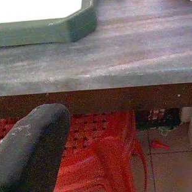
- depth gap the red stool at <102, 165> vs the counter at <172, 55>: 277 mm
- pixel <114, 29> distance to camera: 225 mm
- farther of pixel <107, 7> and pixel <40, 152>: Pixel <107, 7>
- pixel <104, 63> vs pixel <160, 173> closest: Pixel <104, 63>
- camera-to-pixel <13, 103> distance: 210 mm
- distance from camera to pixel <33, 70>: 201 mm
